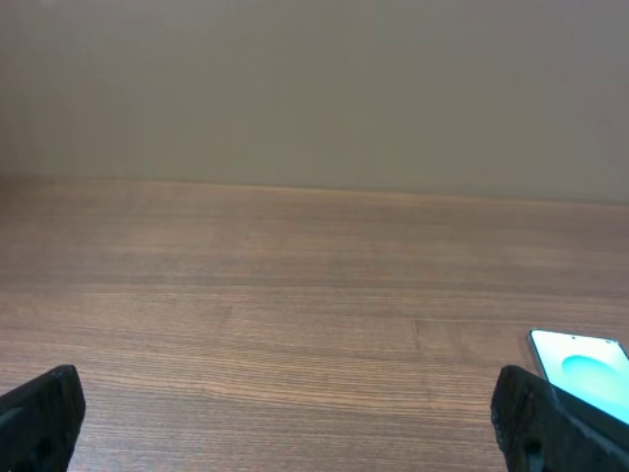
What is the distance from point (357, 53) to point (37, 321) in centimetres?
46.7

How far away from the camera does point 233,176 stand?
0.632 meters

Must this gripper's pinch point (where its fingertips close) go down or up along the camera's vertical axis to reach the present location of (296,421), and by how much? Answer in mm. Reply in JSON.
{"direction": "down", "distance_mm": 91}

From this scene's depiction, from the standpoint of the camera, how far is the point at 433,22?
0.525 m

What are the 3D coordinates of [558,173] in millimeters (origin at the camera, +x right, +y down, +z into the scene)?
(346, -88, 616)

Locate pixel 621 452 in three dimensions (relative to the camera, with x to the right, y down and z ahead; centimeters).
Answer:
(4.4, 3.1, 6.2)

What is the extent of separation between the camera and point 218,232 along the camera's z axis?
0.504 meters

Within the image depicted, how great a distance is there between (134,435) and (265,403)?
0.289ft

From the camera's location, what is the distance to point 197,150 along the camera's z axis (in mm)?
614

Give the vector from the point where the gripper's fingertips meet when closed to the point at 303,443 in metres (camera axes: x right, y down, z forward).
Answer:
(-0.002, 0.100, 0.177)

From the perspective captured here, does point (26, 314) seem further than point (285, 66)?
No

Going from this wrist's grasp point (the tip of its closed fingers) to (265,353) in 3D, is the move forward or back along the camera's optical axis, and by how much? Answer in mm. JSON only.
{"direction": "forward", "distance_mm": 244}

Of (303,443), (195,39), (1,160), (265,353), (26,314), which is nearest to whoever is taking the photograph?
(303,443)

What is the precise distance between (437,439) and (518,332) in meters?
0.145

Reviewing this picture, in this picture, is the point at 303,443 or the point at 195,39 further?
the point at 195,39

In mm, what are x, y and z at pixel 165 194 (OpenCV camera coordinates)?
(-212, -59, 595)

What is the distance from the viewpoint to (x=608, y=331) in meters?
0.383

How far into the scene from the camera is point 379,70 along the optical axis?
55.4 centimetres

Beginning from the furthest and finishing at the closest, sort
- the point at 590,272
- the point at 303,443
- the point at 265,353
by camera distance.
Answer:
the point at 590,272
the point at 265,353
the point at 303,443

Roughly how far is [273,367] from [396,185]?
38.4 centimetres

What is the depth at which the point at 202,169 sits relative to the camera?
0.629 m

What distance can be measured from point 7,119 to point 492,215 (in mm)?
704

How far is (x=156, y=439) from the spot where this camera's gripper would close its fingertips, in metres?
0.220

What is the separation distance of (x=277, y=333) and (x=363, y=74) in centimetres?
36.7

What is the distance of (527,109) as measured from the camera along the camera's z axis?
574mm

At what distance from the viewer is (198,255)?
1.513 feet

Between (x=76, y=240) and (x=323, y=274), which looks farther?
(x=76, y=240)
